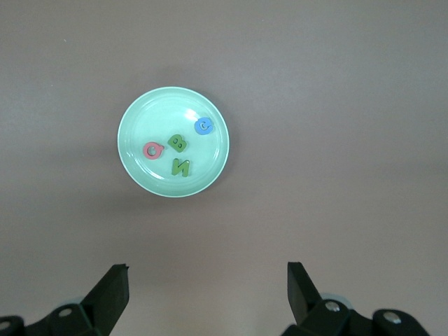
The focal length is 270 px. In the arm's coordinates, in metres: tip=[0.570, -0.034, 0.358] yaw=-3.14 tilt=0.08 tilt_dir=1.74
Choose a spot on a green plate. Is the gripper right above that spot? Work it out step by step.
Green plate: pixel (173, 133)
Going straight down, the gripper lands at: (215, 164)
Error right in the image ≈ -0.077 m
Error up in the image ≈ 0.059 m
Image right, in the arm's axes = (cos(yaw), sin(yaw)) = (cos(-3.14), sin(-3.14)) = (-1.000, -0.002)
Image up, in the arm's axes = (-sin(yaw), cos(yaw)) = (0.002, -1.000)
Move = error right × image right + error up × image up = -0.077 × (-1.000, -0.002) + 0.059 × (0.002, -1.000) = (0.077, -0.059) m
Target = tip + move = (0.570, -0.034) + (0.077, -0.059) = (0.647, -0.093) m
Distance to move = √(0.077² + (-0.059)²) = 0.097 m
Lined up (within 0.02 m)? 0.097 ≥ 0.02, so no
